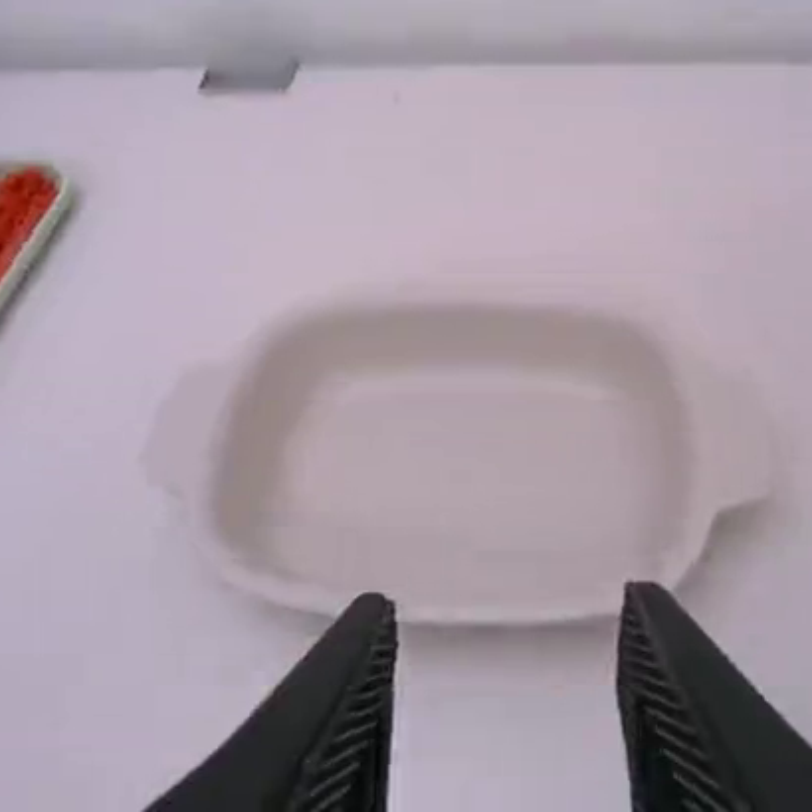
gripper has to go right for the white dish at column 484, row 456? True or false?
False
how far forward along the gripper's pointing direction is the white dish at column 484, row 456 relative to the finger tips
Approx. 21.0 centimetres
